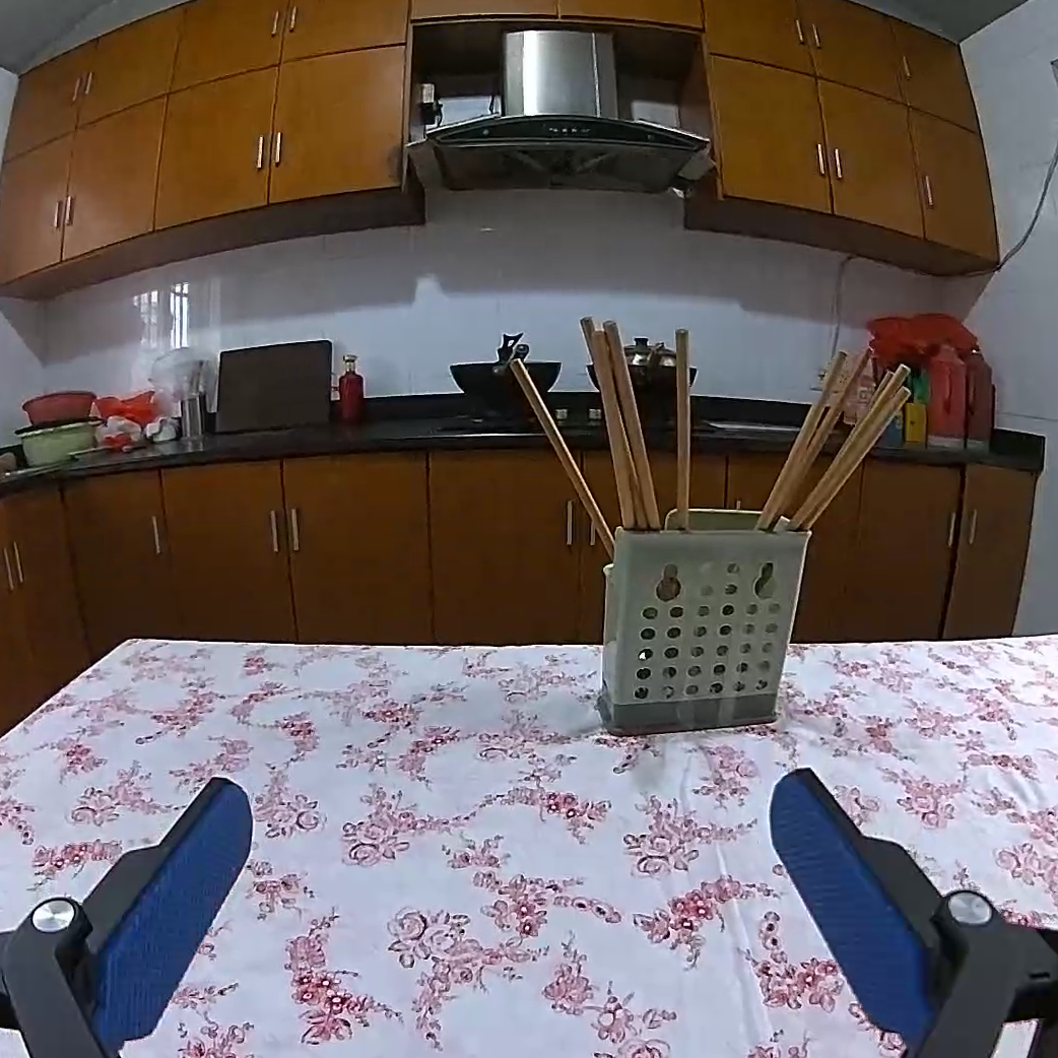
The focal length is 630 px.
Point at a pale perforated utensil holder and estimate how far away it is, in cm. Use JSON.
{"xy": [703, 602], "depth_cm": 38.1}
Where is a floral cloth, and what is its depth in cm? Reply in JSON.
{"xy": [511, 982], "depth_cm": 21.7}
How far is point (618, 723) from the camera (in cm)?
41.0
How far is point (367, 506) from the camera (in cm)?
149.9
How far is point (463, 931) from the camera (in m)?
0.244
